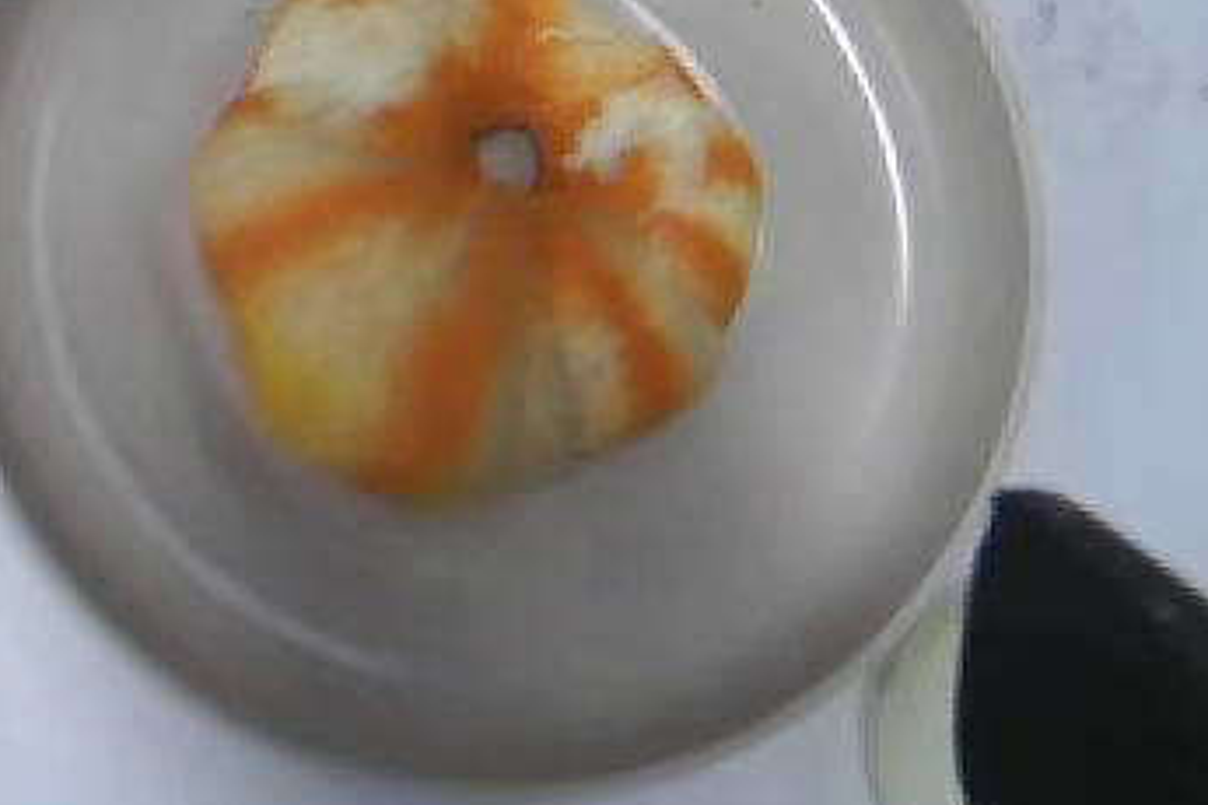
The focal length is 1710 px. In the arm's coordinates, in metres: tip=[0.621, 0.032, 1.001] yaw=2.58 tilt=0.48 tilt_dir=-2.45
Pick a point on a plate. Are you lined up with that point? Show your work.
Plate: at (908, 390)
Going straight down, the gripper lands at: (254, 441)
Offset right in the image: about 0.129 m
Offset up in the image: about 0.011 m
Image right, in the arm's axes = (cos(yaw), sin(yaw)) = (cos(2.58), sin(2.58)) = (-0.846, 0.533)
Image up, in the arm's axes = (-sin(yaw), cos(yaw)) = (-0.533, -0.846)
Move = offset right * image right + offset up * image up = 0.129 * (-0.846, 0.533) + 0.011 * (-0.533, -0.846) = (-0.115, 0.059) m
Target = tip + move = (0.621, 0.032) + (-0.115, 0.059) = (0.506, 0.091) m
Distance to move = sqrt((-0.115)^2 + 0.059^2) = 0.129 m
Lined up (within 0.02 m)? 0.129 >= 0.02, so no
